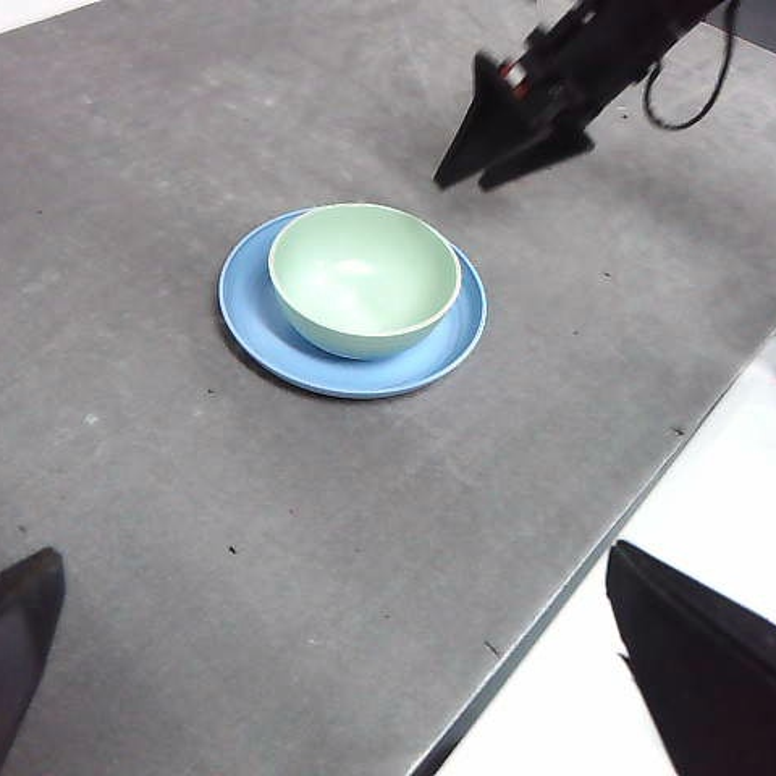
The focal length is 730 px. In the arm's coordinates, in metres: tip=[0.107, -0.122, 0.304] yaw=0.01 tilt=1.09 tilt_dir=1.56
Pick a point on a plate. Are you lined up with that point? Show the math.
Plate: at (351, 383)
Spot straight below the gripper: below the picture
Error right in the picture ≈ 0.020 m
Error up in the picture ≈ 0.282 m
Picture right, in the arm's axes = (cos(yaw), sin(yaw)) = (cos(0.01), sin(0.01)) = (1.000, 0.010)
Picture up, in the arm's axes = (-sin(yaw), cos(yaw)) = (-0.010, 1.000)
Move = error right × picture right + error up × picture up = 0.020 × (1.000, 0.010) + 0.282 × (-0.010, 1.000) = (0.017, 0.282) m
Goal = tip + move = (0.107, -0.122) + (0.017, 0.282) = (0.124, 0.160) m
Length of the move = √(0.017² + 0.282²) = 0.283 m
Lined up (within 0.02 m)? 0.283 ≥ 0.02, so no
